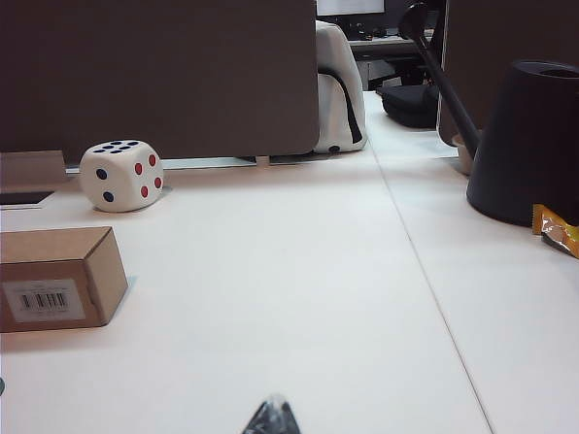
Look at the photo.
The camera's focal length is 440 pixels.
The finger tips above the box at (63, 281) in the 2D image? No
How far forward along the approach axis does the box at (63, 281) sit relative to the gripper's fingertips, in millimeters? 224 millimeters
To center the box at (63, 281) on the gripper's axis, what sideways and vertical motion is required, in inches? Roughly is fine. Left by 8 inches / down by 6 inches
